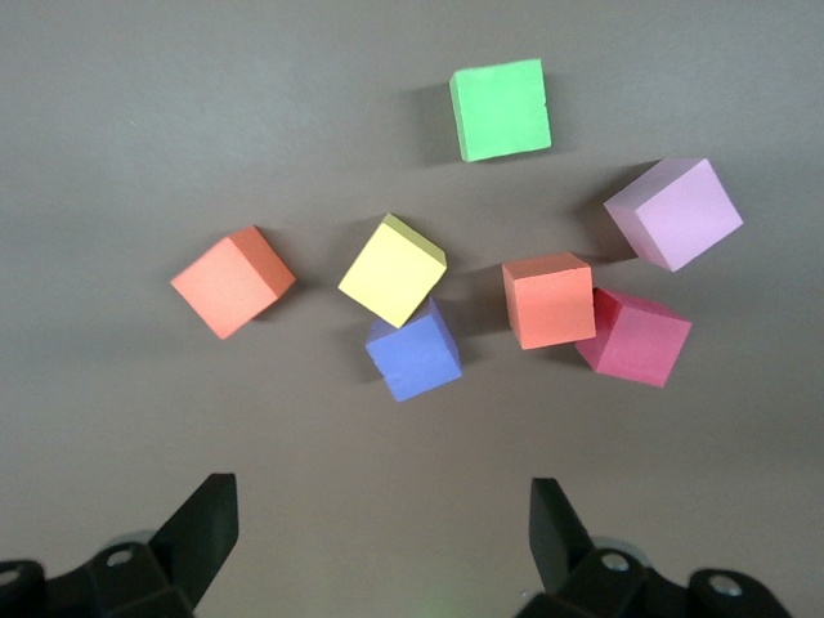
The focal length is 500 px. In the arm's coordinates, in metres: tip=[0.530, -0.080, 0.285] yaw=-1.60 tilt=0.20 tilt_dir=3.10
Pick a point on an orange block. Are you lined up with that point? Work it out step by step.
Orange block: at (238, 277)
Spot straight below the gripper: (403, 308)
Error right in the image: about -0.126 m
Error up in the image: about 0.027 m
Image right, in the arm's axes = (cos(yaw), sin(yaw)) = (cos(-1.60), sin(-1.60)) = (-0.029, -1.000)
Image up, in the arm's axes = (-sin(yaw), cos(yaw)) = (1.000, -0.029)
Move = error right * image right + error up * image up = -0.126 * (-0.029, -1.000) + 0.027 * (1.000, -0.029) = (0.031, 0.125) m
Target = tip + move = (0.530, -0.080) + (0.031, 0.125) = (0.561, 0.045) m
Length of the move = sqrt(0.031^2 + 0.125^2) = 0.129 m
Lined up (within 0.02 m)? 0.129 >= 0.02, so no
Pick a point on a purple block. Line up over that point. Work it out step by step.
Purple block: at (674, 213)
Spot straight below the gripper: (403, 308)
Error right in the image: about 0.201 m
Error up in the image: about 0.072 m
Image right, in the arm's axes = (cos(yaw), sin(yaw)) = (cos(-1.60), sin(-1.60)) = (-0.029, -1.000)
Image up, in the arm's axes = (-sin(yaw), cos(yaw)) = (1.000, -0.029)
Move = error right * image right + error up * image up = 0.201 * (-0.029, -1.000) + 0.072 * (1.000, -0.029) = (0.066, -0.203) m
Target = tip + move = (0.530, -0.080) + (0.066, -0.203) = (0.596, -0.283) m
Length of the move = sqrt(0.066^2 + (-0.203)^2) = 0.213 m
Lined up to begin with (within 0.02 m)? 0.213 >= 0.02, so no
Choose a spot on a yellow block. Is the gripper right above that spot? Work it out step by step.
Yellow block: at (399, 267)
Spot straight below the gripper: (403, 308)
Error right in the image: about -0.002 m
Error up in the image: about 0.034 m
Image right, in the arm's axes = (cos(yaw), sin(yaw)) = (cos(-1.60), sin(-1.60)) = (-0.029, -1.000)
Image up, in the arm's axes = (-sin(yaw), cos(yaw)) = (1.000, -0.029)
Move = error right * image right + error up * image up = -0.002 * (-0.029, -1.000) + 0.034 * (1.000, -0.029) = (0.034, 0.001) m
Target = tip + move = (0.530, -0.080) + (0.034, 0.001) = (0.564, -0.079) m
Length of the move = sqrt(0.034^2 + 0.001^2) = 0.034 m
Lined up (within 0.02 m)? 0.034 >= 0.02, so no
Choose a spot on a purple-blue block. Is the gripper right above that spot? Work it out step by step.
Purple-blue block: at (416, 357)
Spot straight below the gripper: (403, 308)
Error right in the image: about 0.009 m
Error up in the image: about -0.041 m
Image right, in the arm's axes = (cos(yaw), sin(yaw)) = (cos(-1.60), sin(-1.60)) = (-0.029, -1.000)
Image up, in the arm's axes = (-sin(yaw), cos(yaw)) = (1.000, -0.029)
Move = error right * image right + error up * image up = 0.009 * (-0.029, -1.000) + (-0.041) * (1.000, -0.029) = (-0.041, -0.008) m
Target = tip + move = (0.530, -0.080) + (-0.041, -0.008) = (0.489, -0.088) m
Length of the move = sqrt((-0.041)^2 + (-0.008)^2) = 0.042 m
Lined up (within 0.02 m)? 0.042 >= 0.02, so no
